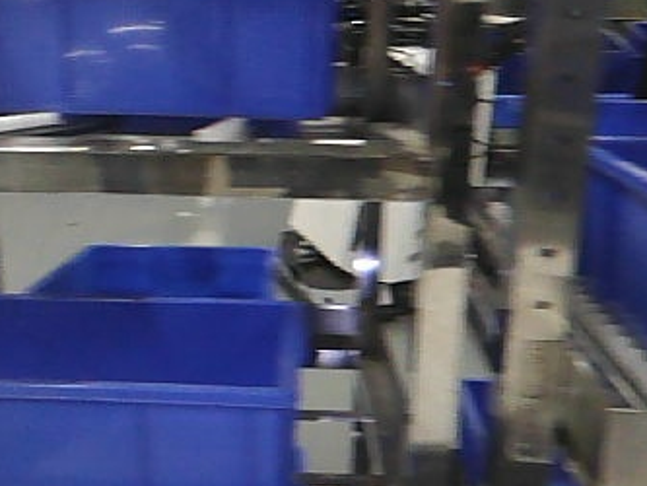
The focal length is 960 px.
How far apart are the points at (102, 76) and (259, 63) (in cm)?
19.1
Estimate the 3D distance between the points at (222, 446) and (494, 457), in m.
0.257
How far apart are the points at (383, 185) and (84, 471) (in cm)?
38.4
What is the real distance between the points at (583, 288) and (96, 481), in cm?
56.1
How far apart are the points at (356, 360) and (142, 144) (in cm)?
84.2
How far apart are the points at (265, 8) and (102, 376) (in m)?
0.494
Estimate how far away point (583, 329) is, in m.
1.002
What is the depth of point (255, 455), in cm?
89.4
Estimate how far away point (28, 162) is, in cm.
77.9
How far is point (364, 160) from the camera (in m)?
0.770
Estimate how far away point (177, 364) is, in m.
1.204
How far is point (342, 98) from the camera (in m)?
1.469
